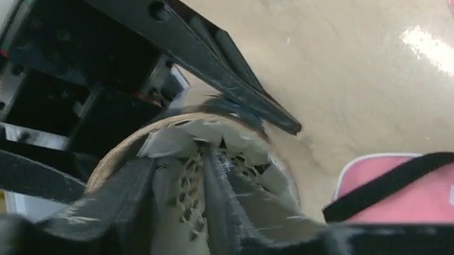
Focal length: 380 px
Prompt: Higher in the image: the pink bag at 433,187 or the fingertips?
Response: the fingertips

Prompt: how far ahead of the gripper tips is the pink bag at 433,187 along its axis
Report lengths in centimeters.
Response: 5.6 centimeters

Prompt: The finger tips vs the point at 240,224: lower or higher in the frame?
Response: higher

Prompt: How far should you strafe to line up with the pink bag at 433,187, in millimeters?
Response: right by 198 millimeters

